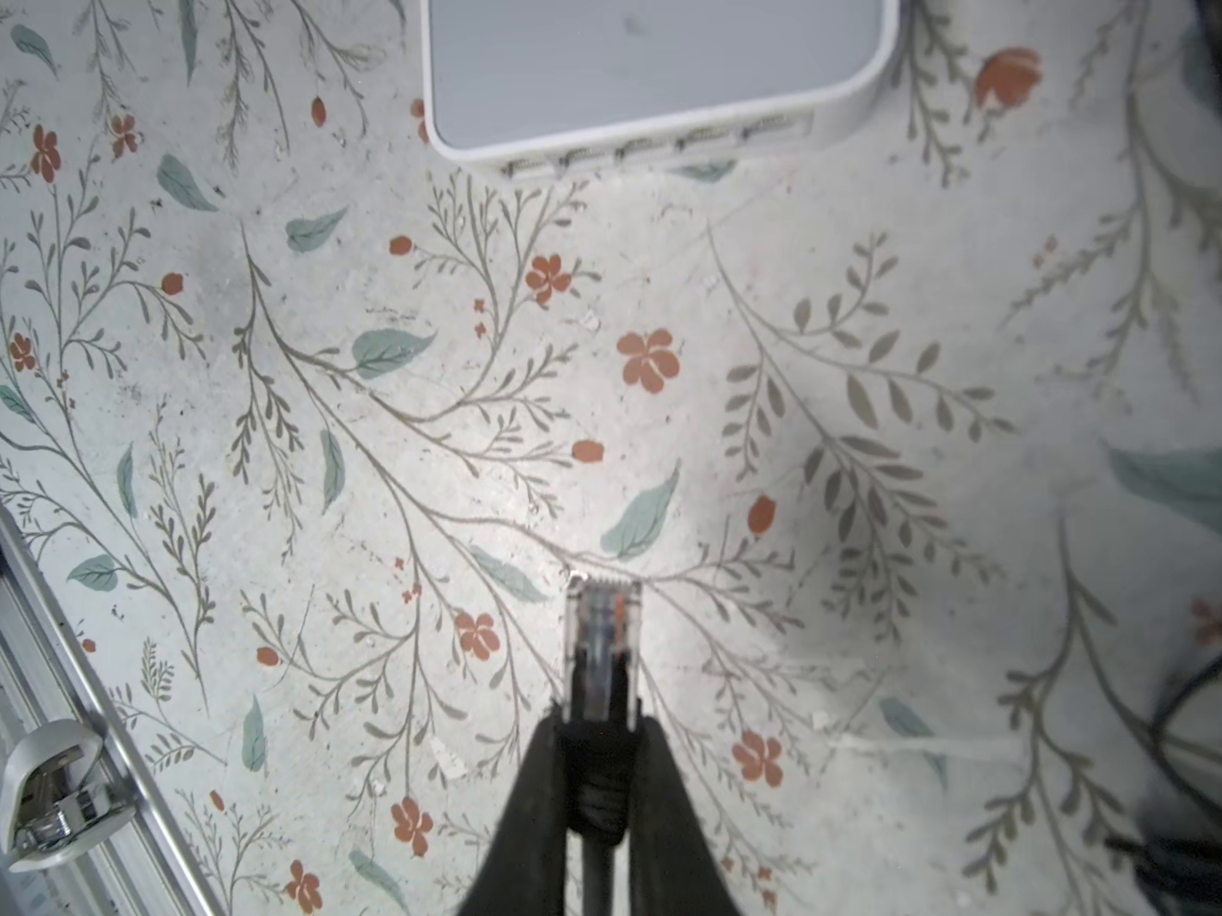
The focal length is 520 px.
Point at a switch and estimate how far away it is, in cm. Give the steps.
Location: (657, 71)
Opposite edges: (423, 91), (880, 91)
Apparent span = 880 - 423 = 457 px
Physical span ~ 10.4 cm
Depth = focal length * physical span / apparent span = 520 * 10.4 / 457 = 11.8 cm
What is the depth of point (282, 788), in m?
0.198
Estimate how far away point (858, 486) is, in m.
0.126
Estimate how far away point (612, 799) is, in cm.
7.6
